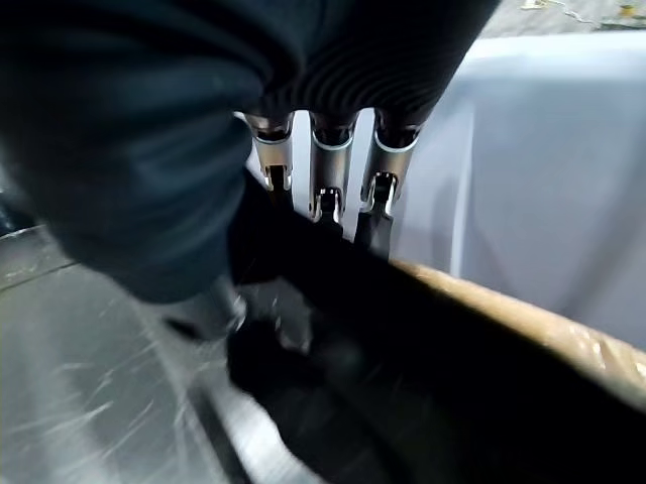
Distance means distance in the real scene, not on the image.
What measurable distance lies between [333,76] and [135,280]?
7.1cm

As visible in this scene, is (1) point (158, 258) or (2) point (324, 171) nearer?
(1) point (158, 258)

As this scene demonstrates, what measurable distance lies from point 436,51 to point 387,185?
0.075 m

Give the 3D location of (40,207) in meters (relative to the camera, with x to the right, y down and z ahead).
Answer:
(-0.052, -0.010, 0.062)

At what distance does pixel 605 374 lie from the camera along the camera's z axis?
9.7 cm

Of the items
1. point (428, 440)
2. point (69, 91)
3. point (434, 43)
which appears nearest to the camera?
point (69, 91)

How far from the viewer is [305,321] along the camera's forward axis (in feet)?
0.472

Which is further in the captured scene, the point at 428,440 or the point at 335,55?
the point at 428,440

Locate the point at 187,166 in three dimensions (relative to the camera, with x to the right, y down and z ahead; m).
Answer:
(-0.024, -0.018, 0.062)

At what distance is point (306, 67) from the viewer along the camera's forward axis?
2.52 inches

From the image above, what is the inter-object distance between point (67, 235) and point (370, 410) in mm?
110

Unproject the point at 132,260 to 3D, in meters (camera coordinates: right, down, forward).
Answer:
(-0.042, 0.001, 0.076)

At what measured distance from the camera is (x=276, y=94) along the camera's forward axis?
7.5cm

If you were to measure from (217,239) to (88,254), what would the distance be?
29mm

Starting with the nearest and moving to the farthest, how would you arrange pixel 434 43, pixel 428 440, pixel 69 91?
pixel 69 91, pixel 434 43, pixel 428 440

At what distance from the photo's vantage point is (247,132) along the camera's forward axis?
71 mm

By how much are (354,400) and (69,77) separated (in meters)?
0.124

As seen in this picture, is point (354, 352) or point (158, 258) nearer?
point (158, 258)

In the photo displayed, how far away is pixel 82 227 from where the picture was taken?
2.60 inches

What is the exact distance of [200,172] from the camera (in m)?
0.065

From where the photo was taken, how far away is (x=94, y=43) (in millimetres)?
41

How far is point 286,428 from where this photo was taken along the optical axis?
0.443 ft

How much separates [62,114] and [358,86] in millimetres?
60
